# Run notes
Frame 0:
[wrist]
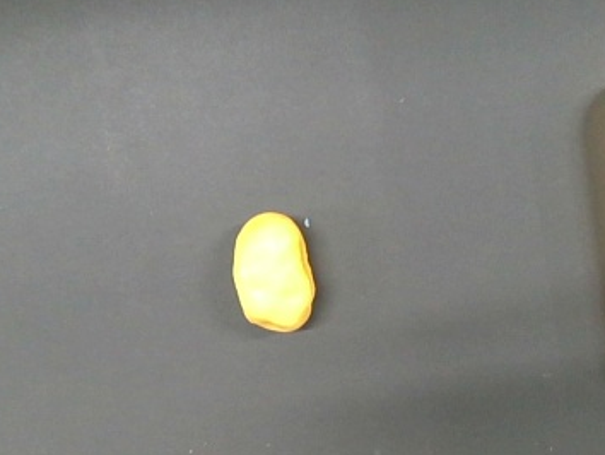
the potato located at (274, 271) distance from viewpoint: 49 centimetres
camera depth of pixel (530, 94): 53 centimetres
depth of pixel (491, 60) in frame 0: 53 centimetres
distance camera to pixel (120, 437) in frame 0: 55 centimetres
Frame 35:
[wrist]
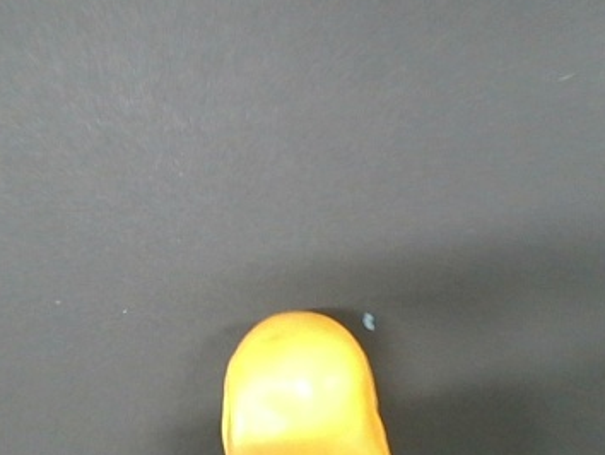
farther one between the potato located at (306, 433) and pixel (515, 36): pixel (515, 36)
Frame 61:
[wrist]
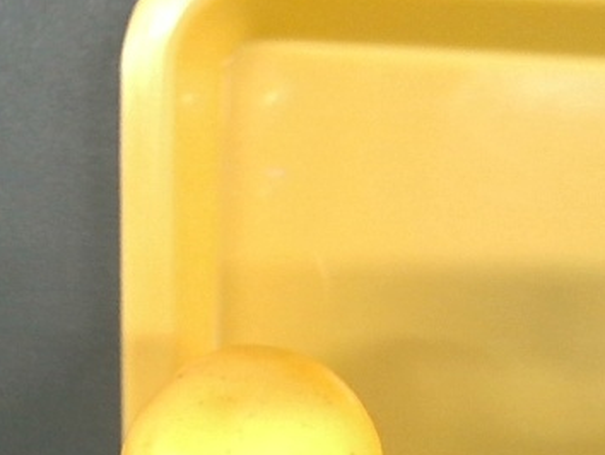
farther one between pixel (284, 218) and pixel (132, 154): pixel (284, 218)
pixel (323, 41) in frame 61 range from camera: 21 centimetres
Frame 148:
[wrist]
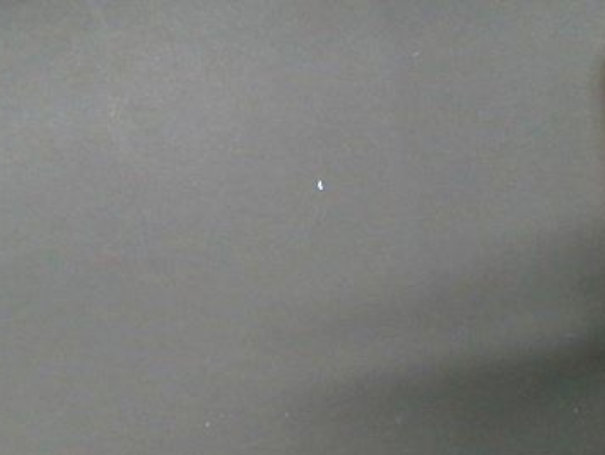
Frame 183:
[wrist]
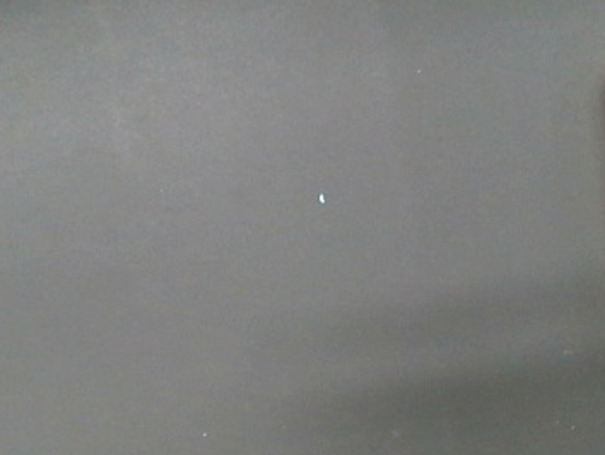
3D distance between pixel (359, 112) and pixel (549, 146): 15 centimetres
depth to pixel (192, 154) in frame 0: 54 centimetres
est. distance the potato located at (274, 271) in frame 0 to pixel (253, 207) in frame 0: 7 centimetres
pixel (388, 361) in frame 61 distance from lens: 21 centimetres
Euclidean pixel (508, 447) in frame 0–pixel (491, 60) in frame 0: 32 centimetres
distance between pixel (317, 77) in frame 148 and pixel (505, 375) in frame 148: 28 centimetres
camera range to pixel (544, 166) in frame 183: 52 centimetres
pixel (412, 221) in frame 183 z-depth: 53 centimetres
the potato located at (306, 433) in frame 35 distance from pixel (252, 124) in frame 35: 12 centimetres
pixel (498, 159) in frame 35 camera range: 26 centimetres
